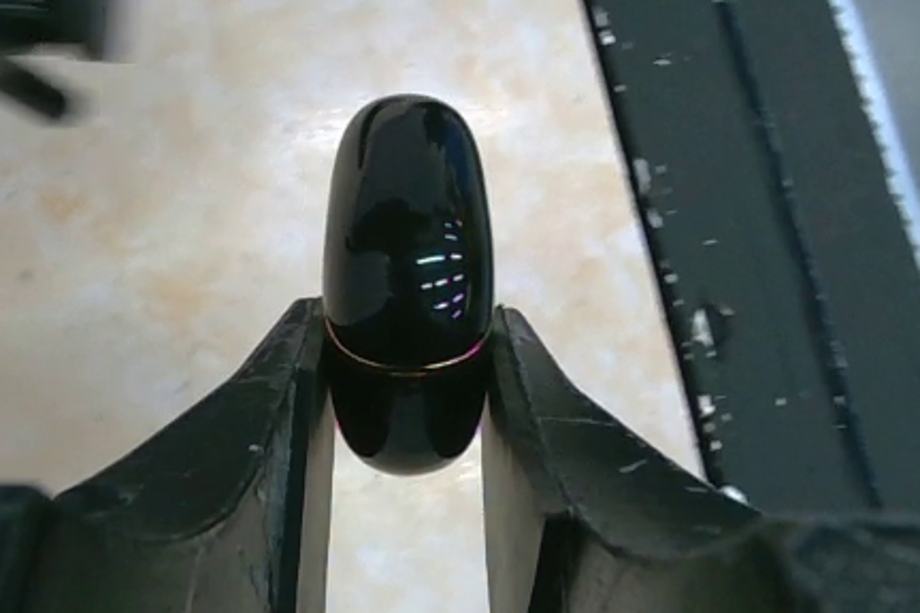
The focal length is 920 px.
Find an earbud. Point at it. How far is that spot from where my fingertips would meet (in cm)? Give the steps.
Where the fingertips would meet: at (406, 330), depth ≈ 14.9 cm
Earbud: at (407, 241), depth ≈ 11.9 cm
Ahead = object depth - fingertip depth = 11.9 - 14.9 = -3.0 cm
Right of the fingertips ≈ 0.0 cm
Down from the fingertips ≈ -1.5 cm
Straight-line distance = √(ahead² + right² + down²) = √((-3.0)² + 0.0² + (-1.5)²) = 3.4 cm
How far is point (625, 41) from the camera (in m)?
0.38
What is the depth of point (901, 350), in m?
0.37
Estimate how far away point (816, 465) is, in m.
0.35
